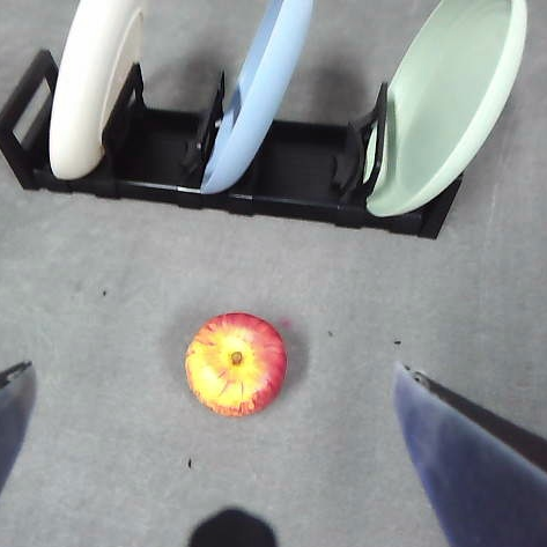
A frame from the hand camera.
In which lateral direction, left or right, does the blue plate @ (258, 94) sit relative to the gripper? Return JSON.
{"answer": "right"}
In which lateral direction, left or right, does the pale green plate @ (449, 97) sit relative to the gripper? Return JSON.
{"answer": "right"}
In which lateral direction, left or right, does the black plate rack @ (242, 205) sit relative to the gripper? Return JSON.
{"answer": "right"}
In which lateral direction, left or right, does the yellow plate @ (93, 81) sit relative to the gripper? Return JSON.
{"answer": "left"}
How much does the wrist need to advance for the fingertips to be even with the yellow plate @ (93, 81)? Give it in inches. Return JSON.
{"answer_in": 11.6}
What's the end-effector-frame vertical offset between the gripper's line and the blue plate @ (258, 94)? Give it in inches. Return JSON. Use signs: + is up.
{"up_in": 2.3}
